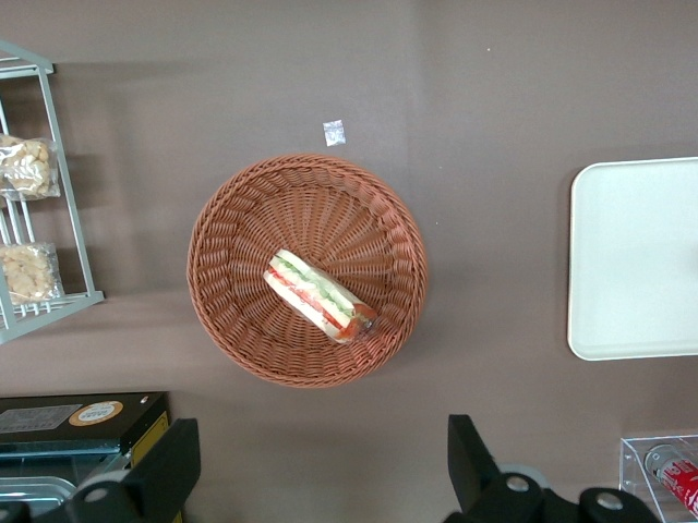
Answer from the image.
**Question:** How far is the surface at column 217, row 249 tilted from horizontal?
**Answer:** Around 58°

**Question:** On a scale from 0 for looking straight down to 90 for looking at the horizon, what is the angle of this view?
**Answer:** Around 9°

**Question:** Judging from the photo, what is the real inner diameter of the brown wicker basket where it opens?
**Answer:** Around 27 cm

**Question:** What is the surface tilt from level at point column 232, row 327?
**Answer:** Around 60°

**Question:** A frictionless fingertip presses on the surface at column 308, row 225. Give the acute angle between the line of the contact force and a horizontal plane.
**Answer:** Around 86°

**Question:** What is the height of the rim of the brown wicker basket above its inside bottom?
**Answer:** Around 5 cm

